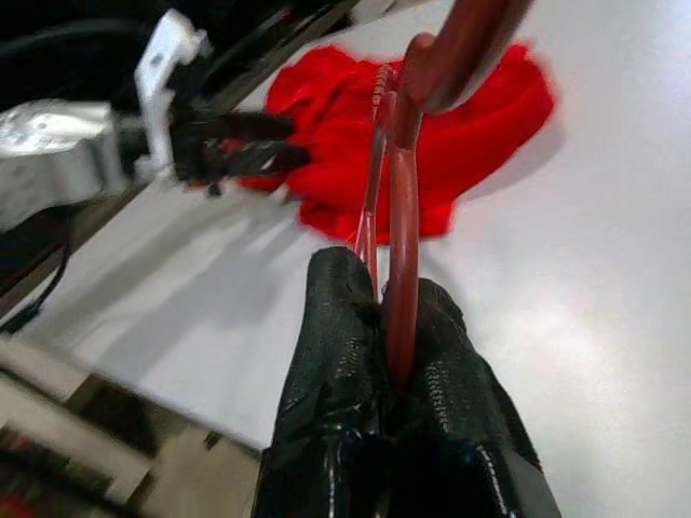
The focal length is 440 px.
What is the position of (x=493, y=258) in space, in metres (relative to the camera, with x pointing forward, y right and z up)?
(0.223, 0.076, -0.001)

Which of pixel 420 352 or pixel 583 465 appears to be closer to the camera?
pixel 420 352

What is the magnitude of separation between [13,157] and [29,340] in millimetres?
222

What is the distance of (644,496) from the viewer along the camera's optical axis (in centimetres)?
12.9

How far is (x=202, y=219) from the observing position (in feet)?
1.40

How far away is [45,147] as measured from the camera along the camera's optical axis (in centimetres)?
27.3

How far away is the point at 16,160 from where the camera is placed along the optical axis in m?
0.27

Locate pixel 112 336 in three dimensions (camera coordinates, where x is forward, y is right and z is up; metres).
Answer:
(0.343, -0.186, -0.063)

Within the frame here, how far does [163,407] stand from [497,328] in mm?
199

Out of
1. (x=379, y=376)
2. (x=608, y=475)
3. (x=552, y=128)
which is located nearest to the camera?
(x=379, y=376)

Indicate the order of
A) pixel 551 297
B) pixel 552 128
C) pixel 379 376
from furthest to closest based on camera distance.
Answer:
1. pixel 552 128
2. pixel 551 297
3. pixel 379 376

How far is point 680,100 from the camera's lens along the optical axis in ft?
0.80

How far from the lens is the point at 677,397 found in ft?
0.47

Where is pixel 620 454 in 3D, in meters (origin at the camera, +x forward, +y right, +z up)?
(0.140, 0.088, -0.064)

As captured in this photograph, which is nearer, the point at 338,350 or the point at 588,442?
the point at 338,350

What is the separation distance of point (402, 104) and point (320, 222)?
0.26 metres

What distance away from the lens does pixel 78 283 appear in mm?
449

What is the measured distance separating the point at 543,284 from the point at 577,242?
0.094 feet

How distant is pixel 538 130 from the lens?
284 millimetres

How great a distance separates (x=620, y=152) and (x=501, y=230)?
0.08m

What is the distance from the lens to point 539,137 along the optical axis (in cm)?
27.4

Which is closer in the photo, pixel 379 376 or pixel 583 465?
pixel 379 376

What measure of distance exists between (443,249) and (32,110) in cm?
28.0
